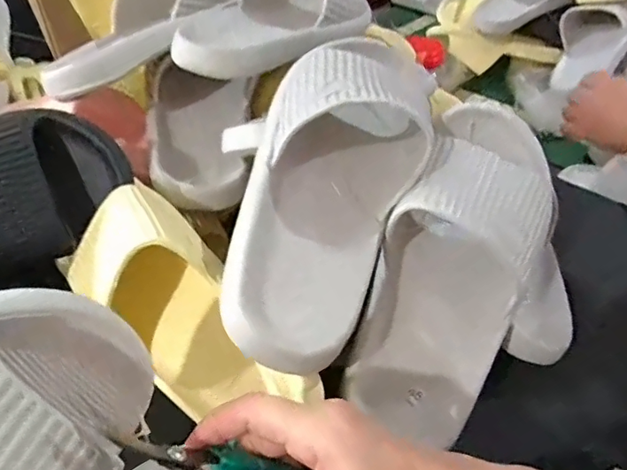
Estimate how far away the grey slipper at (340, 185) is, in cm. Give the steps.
Opposite edges: (387, 46), (252, 358)
Actual size across the view ≈ 23.5 cm
Apparent size = √((387 - 252)² + (358 - 46)²) = 340 px
Focal length ≈ 530 px
Depth = focal length × actual size / apparent size = 530 × 23.5 / 340 = 36.6 cm
